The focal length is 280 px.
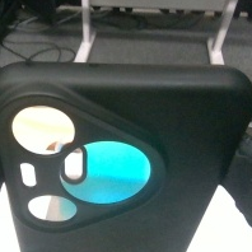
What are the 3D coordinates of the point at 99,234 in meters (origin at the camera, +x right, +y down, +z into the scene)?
(-0.010, 0.041, 0.105)

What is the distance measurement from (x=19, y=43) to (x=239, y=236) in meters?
1.722

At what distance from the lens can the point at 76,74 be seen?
0.243 ft

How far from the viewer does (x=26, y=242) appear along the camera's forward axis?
105mm

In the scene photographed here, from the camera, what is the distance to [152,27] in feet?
6.233

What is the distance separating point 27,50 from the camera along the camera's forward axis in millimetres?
1640

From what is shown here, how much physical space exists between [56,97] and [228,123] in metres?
0.049

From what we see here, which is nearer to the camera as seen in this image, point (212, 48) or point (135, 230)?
point (135, 230)

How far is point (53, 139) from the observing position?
37.9 cm

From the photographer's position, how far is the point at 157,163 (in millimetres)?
87

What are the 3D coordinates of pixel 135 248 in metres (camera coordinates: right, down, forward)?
(0.003, 0.050, 0.115)

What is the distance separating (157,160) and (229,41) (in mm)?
1926

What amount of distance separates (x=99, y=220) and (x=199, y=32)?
1953 mm

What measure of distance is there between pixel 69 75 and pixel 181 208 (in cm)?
6.0

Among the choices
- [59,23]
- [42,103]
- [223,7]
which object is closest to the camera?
[42,103]

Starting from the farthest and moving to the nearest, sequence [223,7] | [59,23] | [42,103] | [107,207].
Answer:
[59,23] > [223,7] > [107,207] > [42,103]

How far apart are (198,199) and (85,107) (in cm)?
5.2

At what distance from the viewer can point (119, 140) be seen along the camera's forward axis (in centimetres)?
8.2

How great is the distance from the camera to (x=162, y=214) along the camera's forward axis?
10.1 centimetres

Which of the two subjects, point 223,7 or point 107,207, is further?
point 223,7

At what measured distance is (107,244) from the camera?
0.111m

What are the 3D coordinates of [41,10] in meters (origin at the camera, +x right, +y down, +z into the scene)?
(-0.515, -0.703, 1.619)
